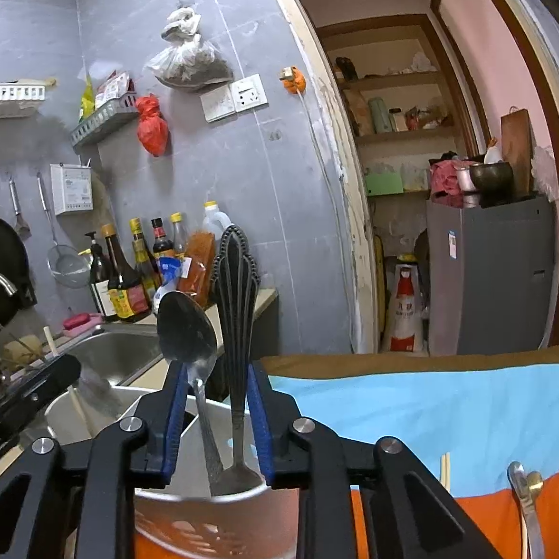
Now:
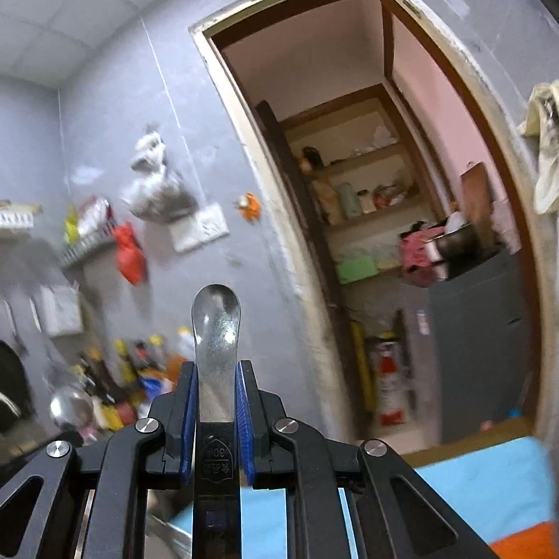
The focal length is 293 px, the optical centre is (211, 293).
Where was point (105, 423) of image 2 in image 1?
[112, 311]
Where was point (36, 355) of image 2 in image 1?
[39, 235]
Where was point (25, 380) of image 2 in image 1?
[26, 263]
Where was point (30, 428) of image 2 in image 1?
[29, 319]
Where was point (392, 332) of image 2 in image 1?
[412, 256]
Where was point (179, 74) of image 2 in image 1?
out of view
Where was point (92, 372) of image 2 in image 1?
[101, 253]
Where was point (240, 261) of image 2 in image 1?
[279, 134]
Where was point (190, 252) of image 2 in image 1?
[223, 123]
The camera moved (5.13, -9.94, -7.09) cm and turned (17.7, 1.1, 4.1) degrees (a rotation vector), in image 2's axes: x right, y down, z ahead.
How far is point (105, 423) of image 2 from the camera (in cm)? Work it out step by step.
Match in image 1: (112, 311)
Lens distortion: too large to triangulate
Depth ≈ 80.0 cm
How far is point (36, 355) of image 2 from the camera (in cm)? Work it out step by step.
Match in image 1: (39, 235)
Lens distortion: too large to triangulate
Depth ≈ 81.6 cm
